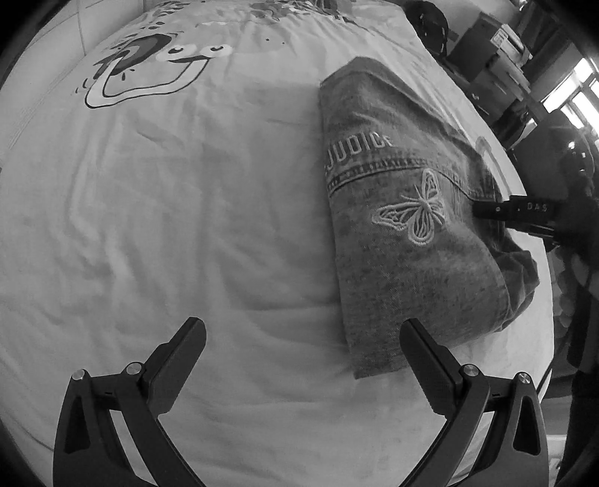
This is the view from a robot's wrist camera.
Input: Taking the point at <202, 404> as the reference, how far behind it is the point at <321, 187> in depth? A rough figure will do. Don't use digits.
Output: Eight centimetres
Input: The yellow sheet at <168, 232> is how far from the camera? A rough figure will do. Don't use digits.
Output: Eighteen centimetres
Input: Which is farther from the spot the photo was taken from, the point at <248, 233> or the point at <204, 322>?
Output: The point at <248, 233>
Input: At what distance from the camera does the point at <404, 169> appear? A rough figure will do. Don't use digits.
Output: Seventeen centimetres
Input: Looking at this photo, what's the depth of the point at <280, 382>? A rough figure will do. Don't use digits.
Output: Sixteen centimetres
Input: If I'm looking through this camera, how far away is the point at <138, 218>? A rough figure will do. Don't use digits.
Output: Seventeen centimetres
